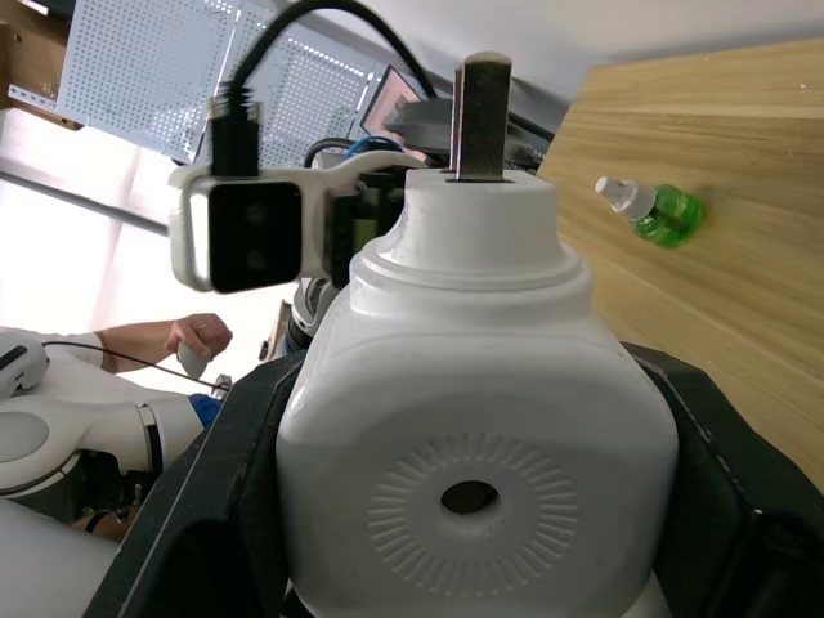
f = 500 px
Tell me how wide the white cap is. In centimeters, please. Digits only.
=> 2.4
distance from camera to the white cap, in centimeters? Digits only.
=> 35.8
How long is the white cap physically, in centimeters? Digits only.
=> 4.2
